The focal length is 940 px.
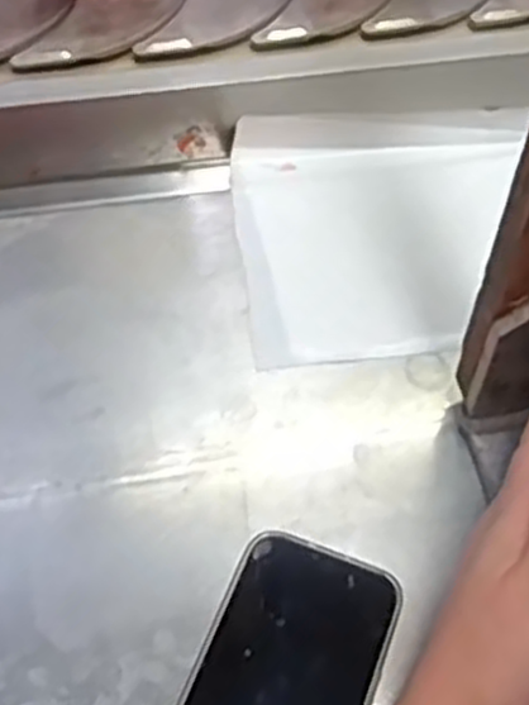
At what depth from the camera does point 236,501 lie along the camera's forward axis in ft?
1.510

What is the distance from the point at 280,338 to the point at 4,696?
219 millimetres

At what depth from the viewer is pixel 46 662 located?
0.428m

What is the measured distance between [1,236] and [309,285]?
0.598ft

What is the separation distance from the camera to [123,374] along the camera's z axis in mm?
509

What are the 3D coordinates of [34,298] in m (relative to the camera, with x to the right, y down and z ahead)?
(-0.128, -0.031, 0.536)

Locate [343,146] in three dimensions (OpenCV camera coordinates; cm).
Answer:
(5.2, -13.6, 60.8)

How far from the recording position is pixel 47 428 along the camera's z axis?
1.617 feet

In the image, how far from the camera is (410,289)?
539 mm

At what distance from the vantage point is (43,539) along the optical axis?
0.456 m

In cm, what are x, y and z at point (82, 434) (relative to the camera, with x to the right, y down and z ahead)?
(-9.2, 4.1, 48.9)

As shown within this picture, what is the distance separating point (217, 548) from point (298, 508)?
1.72 inches

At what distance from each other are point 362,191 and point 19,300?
8.33 inches

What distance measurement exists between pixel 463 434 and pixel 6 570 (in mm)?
231

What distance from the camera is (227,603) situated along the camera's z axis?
42.7cm

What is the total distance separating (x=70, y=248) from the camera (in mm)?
552

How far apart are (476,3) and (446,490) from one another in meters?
0.348

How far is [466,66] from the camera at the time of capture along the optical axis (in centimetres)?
60.1
